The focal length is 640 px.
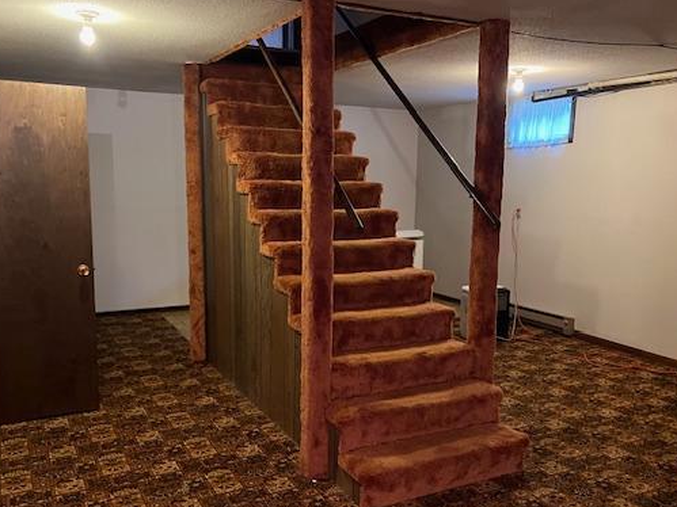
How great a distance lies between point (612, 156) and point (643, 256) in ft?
2.97

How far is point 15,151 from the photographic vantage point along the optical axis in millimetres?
3672

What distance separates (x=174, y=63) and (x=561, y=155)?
11.6 ft

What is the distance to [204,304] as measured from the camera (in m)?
5.06

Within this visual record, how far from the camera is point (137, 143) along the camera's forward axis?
6.64 m

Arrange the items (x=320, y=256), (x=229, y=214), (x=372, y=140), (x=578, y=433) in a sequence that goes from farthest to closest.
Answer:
(x=372, y=140), (x=229, y=214), (x=578, y=433), (x=320, y=256)

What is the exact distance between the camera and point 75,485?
3.02 metres

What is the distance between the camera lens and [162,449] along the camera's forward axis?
3.44 meters

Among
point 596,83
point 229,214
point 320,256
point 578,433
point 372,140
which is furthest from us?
point 372,140

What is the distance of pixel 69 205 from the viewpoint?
3.83 meters

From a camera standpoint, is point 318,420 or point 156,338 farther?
point 156,338

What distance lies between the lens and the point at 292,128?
4.73 metres

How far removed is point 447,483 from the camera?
2999 millimetres

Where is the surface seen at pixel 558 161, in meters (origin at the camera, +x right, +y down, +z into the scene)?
(2.07, -0.86, 6.02)

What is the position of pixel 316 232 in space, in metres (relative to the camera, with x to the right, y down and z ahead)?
(-0.10, -0.10, 3.01)

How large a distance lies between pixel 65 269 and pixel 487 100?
2620 millimetres

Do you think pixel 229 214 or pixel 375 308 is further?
pixel 229 214

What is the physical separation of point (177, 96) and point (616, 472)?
17.8 ft

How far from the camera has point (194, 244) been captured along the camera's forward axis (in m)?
5.02

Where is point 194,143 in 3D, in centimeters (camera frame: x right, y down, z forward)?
(-109, -83, 490)

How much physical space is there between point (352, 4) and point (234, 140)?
1.48 meters

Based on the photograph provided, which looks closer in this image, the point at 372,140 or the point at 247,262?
the point at 247,262

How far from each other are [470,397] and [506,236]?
3.65m
